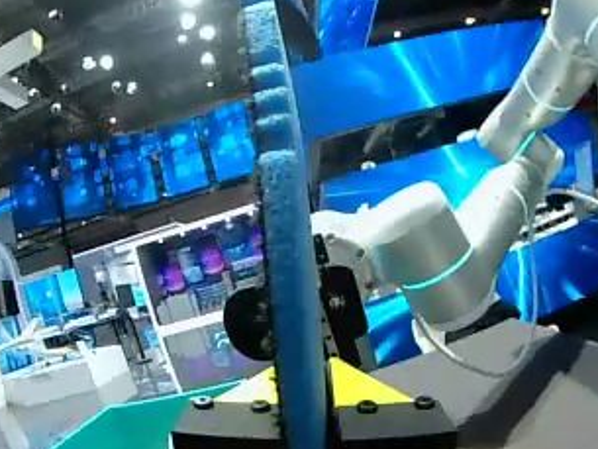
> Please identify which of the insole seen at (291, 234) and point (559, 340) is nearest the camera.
The insole seen at (291, 234).
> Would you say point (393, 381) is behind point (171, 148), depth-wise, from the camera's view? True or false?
False.
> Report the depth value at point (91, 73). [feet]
Approx. 18.6 ft.
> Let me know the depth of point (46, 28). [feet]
Approx. 14.6 ft.
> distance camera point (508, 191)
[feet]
Approx. 1.6 ft.
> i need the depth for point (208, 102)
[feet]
Approx. 21.8 ft.
